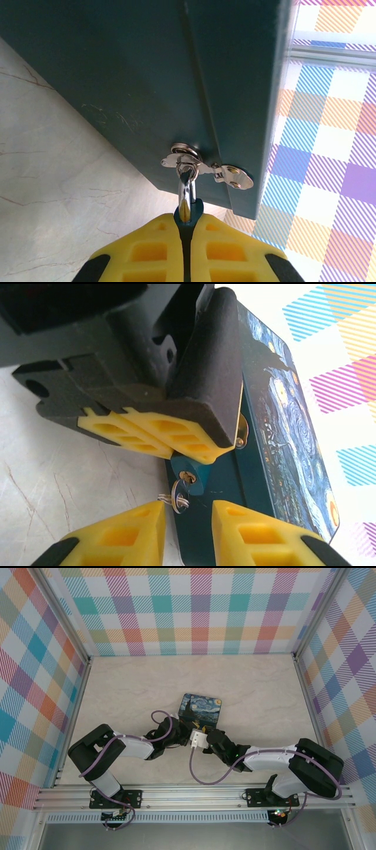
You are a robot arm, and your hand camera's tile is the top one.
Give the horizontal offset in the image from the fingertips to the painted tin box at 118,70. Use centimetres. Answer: About 2.0 cm to the left.
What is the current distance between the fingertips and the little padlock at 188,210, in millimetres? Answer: 12 mm.
